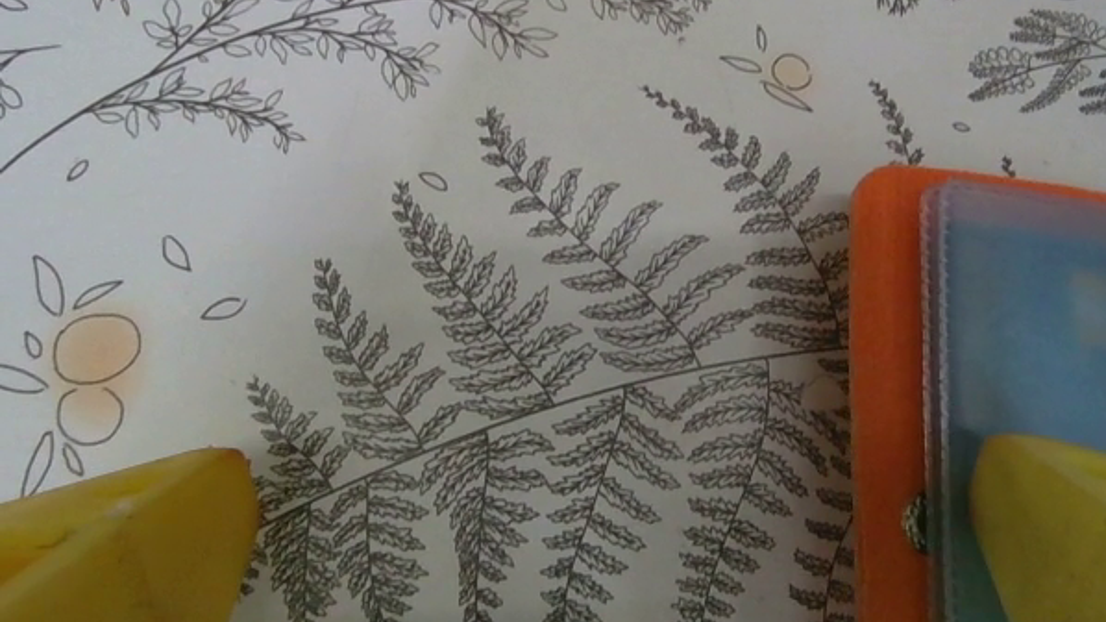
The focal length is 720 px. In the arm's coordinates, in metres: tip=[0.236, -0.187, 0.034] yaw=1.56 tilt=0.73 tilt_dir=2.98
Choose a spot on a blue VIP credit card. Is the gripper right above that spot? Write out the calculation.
Blue VIP credit card: at (1055, 295)
Going straight down, the gripper lands at: (593, 466)
Gap right in the image ~ 0.064 m
Gap up in the image ~ 0.024 m
Image right, in the arm's axes = (cos(yaw), sin(yaw)) = (cos(1.56), sin(1.56)) = (0.011, 1.000)
Image up, in the arm's axes = (-sin(yaw), cos(yaw)) = (-1.000, 0.011)
Move = gap right * image right + gap up * image up = 0.064 * (0.011, 1.000) + 0.024 * (-1.000, 0.011) = (-0.023, 0.064) m
Goal = tip + move = (0.236, -0.187) + (-0.023, 0.064) = (0.213, -0.123) m
Distance to move = sqrt((-0.023)**2 + 0.064**2) = 0.068 m
Lined up (within 0.02 m)? 0.068 >= 0.02, so no
